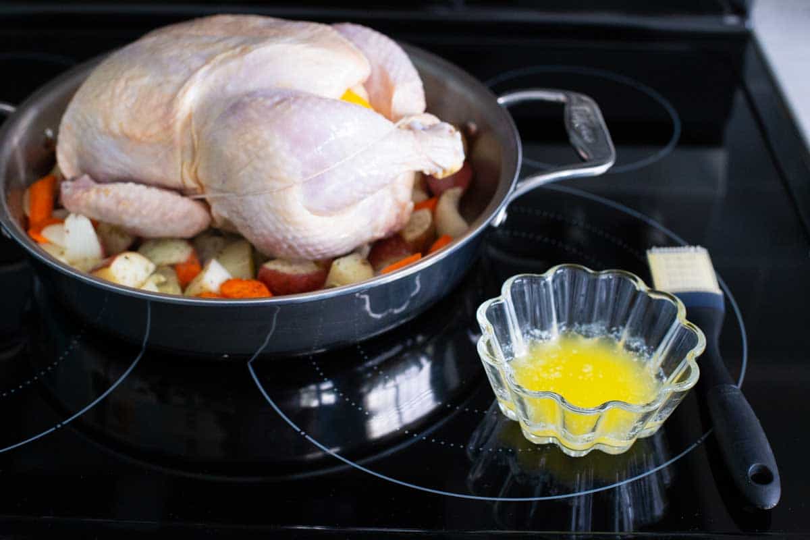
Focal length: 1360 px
In this picture, how far from the camera is the red potato piece near (291, 276)? A rough figure will do.
=> Around 79 cm.
What depth would a depth sensor at the camera report for the melted butter near (582, 389)? A rough figure will do.
=> Around 71 cm.
From the camera, how far is the pastry brush near (715, 377)? A rough figure will do.
=> Around 72 cm.
checking depth order, the fluted glass bowl near (588, 319) or point (541, 204) nearer the camera?
=> The fluted glass bowl near (588, 319).
